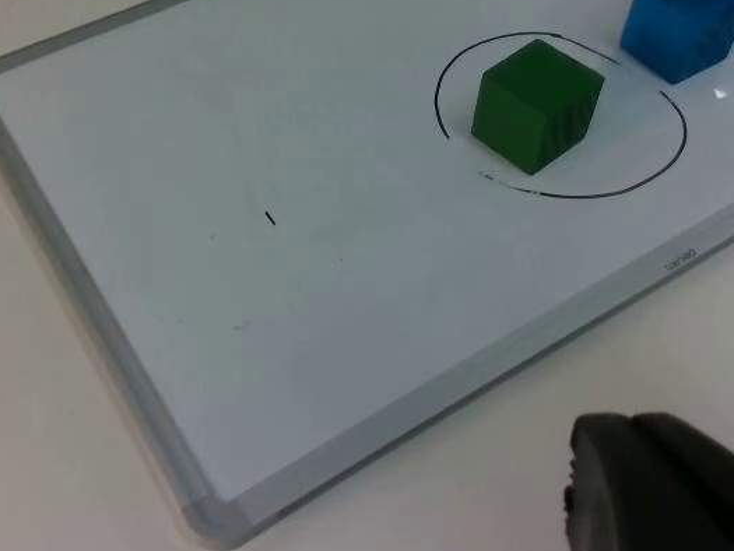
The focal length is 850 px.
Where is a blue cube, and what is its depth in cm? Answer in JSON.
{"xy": [680, 28], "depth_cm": 54.5}
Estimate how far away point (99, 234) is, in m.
0.505
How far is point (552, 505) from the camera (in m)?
0.390
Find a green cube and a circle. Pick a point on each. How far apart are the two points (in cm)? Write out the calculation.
Green cube: pixel (536, 105), depth ≈ 48.1 cm
Circle: pixel (636, 140), depth ≈ 52.9 cm
Gap in the image plane ≈ 7.6 cm
Depth gap = 52.9 − 48.1 = 4.8 cm
Total distance = √(gap in the image plane² + depth gap²) = √(7.6² + 4.8²) = 9.0 cm
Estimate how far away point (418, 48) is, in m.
0.598
